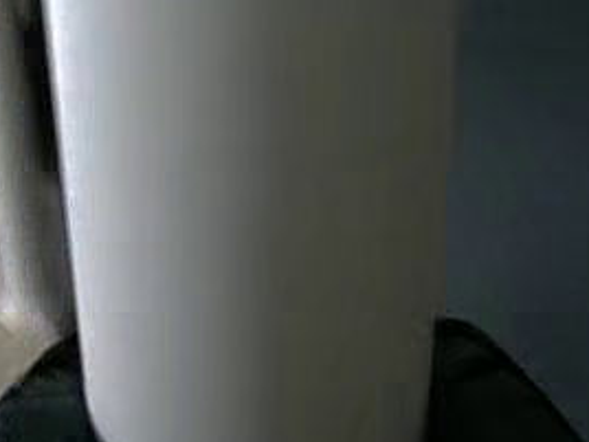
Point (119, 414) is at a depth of 6.9 cm.
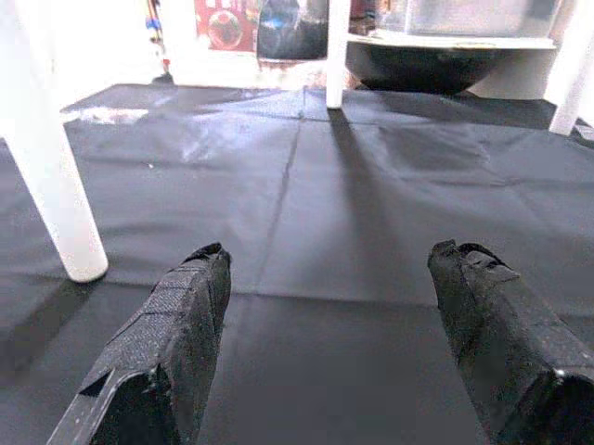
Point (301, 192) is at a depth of 39.4 cm.
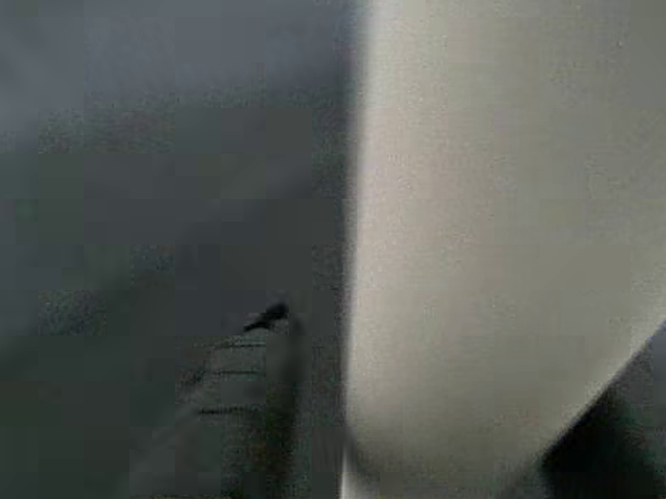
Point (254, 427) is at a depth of 6.7 cm.
